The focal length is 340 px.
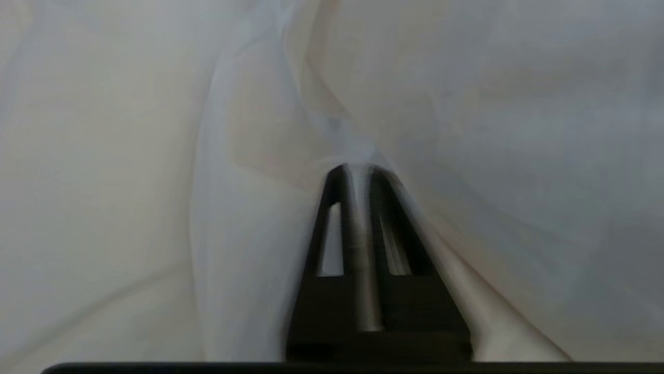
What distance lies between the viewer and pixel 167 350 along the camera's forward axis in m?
0.164

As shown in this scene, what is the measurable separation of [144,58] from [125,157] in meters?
0.067

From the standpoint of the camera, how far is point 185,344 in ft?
0.549

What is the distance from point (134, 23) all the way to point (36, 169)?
10.5 cm

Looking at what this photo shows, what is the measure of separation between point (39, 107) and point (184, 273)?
0.395 ft

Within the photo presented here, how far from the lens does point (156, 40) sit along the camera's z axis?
21.2 centimetres

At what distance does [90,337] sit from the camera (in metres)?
0.155

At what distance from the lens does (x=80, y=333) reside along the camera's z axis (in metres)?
0.155

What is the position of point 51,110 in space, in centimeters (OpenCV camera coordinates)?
(-15.6, -4.3, 18.2)

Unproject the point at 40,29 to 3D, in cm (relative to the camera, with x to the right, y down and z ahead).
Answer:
(-17.1, -9.2, 19.4)

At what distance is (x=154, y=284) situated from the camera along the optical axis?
171mm

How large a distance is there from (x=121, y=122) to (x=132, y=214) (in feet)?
0.184

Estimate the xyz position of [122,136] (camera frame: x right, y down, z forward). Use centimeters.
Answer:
(-12.2, -2.9, 19.1)

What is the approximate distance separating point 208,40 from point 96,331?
0.182 m

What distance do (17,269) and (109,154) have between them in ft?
0.226

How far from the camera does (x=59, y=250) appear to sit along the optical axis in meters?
0.163

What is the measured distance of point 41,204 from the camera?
0.548 ft

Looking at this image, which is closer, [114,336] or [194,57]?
[114,336]

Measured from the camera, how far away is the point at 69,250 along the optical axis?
165 mm
